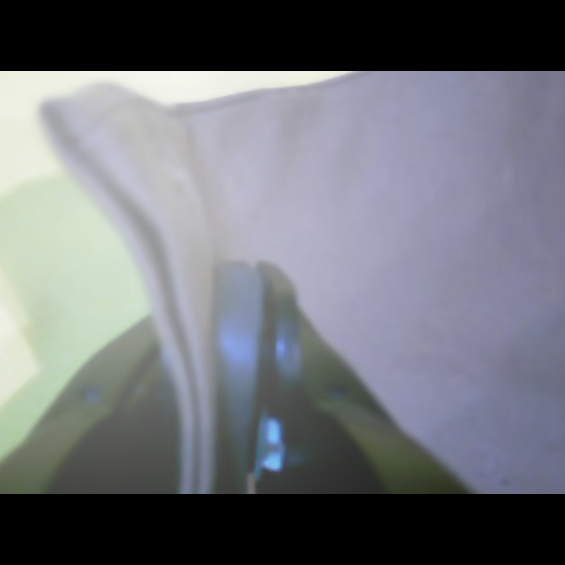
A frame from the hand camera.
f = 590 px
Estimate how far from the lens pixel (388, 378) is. 17.7 centimetres
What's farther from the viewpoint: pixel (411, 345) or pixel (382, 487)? pixel (411, 345)
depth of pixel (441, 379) 18.7 centimetres
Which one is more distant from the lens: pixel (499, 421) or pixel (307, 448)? pixel (499, 421)
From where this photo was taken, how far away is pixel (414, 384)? 18.2 centimetres
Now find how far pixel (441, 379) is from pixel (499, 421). 2.6 centimetres
